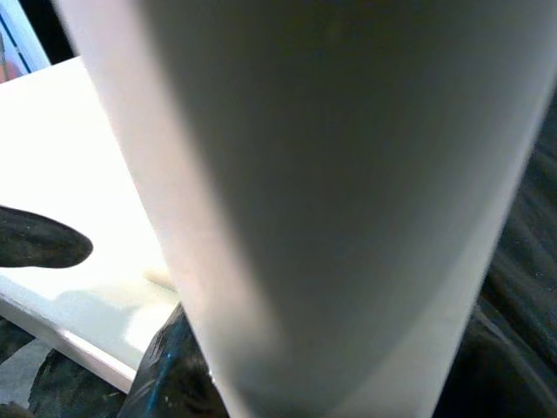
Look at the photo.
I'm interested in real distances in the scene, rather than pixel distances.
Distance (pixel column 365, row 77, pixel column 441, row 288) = 4.1cm.
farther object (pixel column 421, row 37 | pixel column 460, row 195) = Pixel column 460, row 195.
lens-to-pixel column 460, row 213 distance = 6.9cm.
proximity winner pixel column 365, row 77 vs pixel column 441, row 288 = Pixel column 365, row 77.
